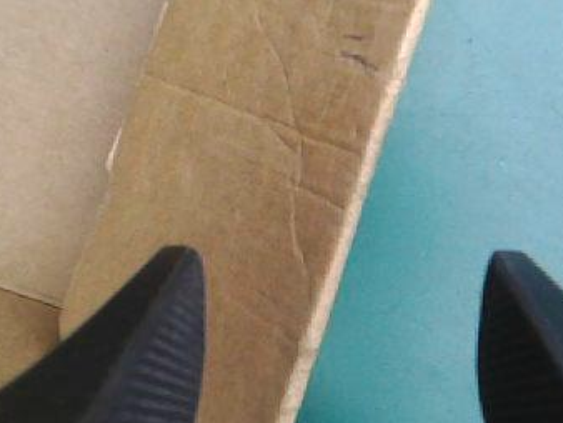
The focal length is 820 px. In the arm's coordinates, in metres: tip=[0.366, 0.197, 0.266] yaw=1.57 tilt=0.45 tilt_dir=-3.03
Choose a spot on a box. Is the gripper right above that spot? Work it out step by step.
Box: pixel (29, 120)
Where the gripper would land: (359, 219)
Gap right in the image ≈ -0.119 m
Gap up in the image ≈ 0.034 m
Image right, in the arm's axes = (cos(yaw), sin(yaw)) = (cos(1.57), sin(1.57)) = (0.001, 1.000)
Image up, in the arm's axes = (-sin(yaw), cos(yaw)) = (-1.000, 0.001)
Move = gap right × image right + gap up × image up = -0.119 × (0.001, 1.000) + 0.034 × (-1.000, 0.001) = (-0.034, -0.119) m
New position = tip + move = (0.366, 0.197) + (-0.034, -0.119) = (0.332, 0.078) m
Distance to move = √((-0.034)² + (-0.119)²) = 0.124 m
Lined up (within 0.02 m)? 0.124 ≥ 0.02, so no
